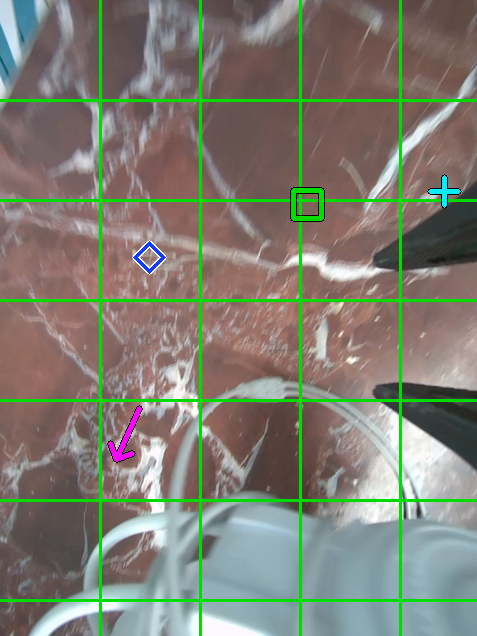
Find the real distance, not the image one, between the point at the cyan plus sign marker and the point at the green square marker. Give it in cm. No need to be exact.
10
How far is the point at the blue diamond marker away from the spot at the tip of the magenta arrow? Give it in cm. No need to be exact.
18
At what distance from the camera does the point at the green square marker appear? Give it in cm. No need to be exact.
22
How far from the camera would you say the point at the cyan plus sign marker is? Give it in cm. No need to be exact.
21
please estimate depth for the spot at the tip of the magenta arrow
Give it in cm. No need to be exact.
23
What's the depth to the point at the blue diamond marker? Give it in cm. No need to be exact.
23
